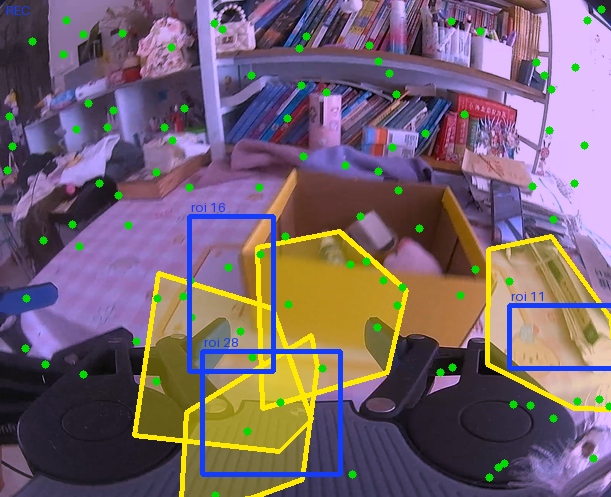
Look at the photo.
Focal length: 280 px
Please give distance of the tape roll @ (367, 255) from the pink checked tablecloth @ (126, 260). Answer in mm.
407 mm.
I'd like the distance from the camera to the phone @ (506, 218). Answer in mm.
455 mm.
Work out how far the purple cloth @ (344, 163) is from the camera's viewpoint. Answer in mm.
644 mm.
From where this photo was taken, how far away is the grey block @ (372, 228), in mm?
405 mm.
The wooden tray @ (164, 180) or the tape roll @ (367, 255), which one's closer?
The tape roll.
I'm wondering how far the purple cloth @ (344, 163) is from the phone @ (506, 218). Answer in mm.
389 mm.
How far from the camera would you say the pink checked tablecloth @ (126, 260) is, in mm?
450 mm.
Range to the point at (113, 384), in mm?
55 mm.
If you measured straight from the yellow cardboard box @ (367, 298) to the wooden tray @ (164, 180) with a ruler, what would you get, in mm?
590 mm.
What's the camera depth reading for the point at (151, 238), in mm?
504 mm.
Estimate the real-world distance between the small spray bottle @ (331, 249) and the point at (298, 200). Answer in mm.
101 mm.
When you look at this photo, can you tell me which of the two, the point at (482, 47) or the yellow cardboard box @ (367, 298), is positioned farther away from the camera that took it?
The point at (482, 47).
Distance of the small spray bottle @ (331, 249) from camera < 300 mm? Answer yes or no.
No.
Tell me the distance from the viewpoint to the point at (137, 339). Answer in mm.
317 mm.
